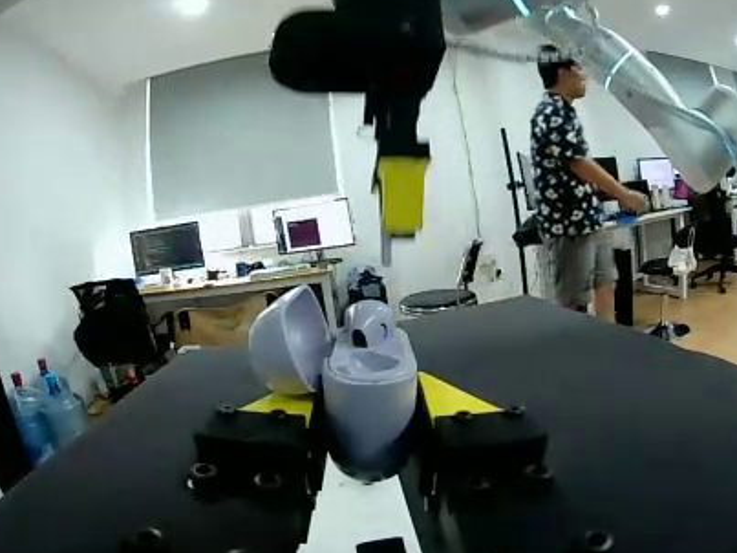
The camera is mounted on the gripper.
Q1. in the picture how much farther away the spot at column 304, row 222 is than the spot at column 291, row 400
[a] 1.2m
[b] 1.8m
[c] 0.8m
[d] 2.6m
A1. d

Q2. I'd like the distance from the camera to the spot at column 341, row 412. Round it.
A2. 0.1m

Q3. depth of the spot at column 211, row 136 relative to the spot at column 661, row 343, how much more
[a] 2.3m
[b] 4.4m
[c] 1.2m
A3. a

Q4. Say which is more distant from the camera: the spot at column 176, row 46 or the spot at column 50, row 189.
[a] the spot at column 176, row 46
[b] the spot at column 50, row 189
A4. a

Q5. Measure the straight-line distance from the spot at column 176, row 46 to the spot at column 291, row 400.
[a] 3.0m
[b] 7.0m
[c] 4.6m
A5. a

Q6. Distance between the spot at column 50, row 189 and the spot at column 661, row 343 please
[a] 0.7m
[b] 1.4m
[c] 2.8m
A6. c

